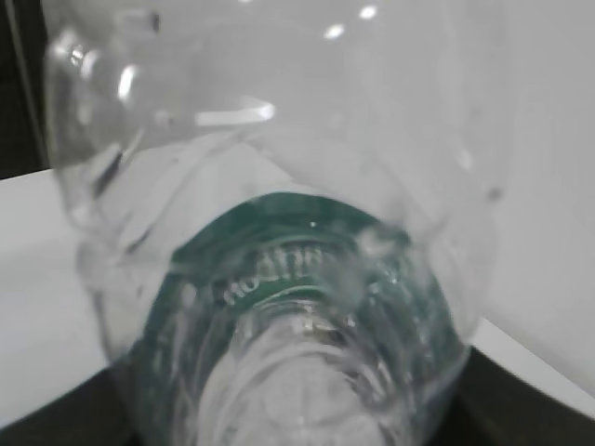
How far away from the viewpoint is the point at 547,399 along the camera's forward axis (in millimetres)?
71

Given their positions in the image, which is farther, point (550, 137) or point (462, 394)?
point (550, 137)

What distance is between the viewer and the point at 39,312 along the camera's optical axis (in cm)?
46.3

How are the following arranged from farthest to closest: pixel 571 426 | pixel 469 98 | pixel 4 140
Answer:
pixel 4 140 → pixel 469 98 → pixel 571 426

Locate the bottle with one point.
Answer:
(278, 279)

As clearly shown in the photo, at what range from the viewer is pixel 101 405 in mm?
69

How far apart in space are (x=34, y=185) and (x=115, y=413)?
0.69 m

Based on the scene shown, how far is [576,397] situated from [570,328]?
0.241 ft

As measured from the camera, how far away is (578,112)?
1.273 feet

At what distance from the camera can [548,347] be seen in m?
0.50

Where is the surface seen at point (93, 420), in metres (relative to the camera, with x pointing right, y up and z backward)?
(-0.029, -0.030, -0.065)

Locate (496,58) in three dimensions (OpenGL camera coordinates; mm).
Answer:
(185, 139, -431)

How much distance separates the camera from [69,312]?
46.6 centimetres

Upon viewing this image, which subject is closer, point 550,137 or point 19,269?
point 550,137

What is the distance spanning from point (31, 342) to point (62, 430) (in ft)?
1.46

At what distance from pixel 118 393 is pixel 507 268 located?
1.660 feet

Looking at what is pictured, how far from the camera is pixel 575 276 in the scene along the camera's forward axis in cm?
44.5

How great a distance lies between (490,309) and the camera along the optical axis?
546mm
